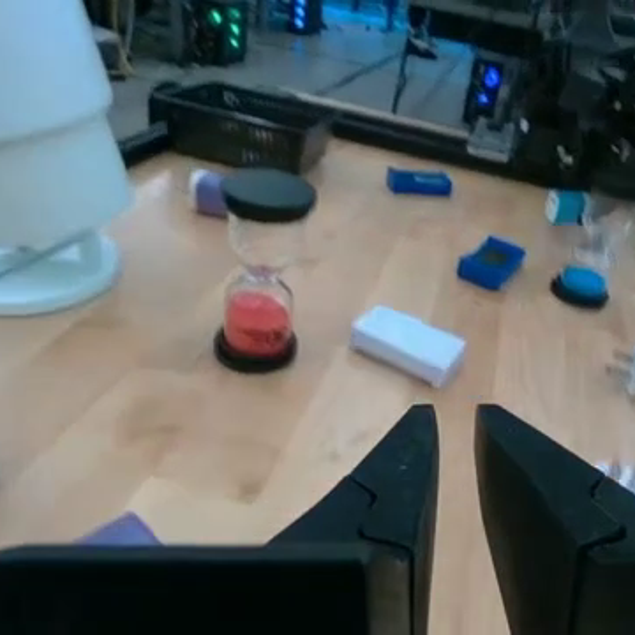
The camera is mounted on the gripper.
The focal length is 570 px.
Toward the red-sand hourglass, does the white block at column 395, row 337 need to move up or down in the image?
up
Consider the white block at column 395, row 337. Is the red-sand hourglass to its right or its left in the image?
left
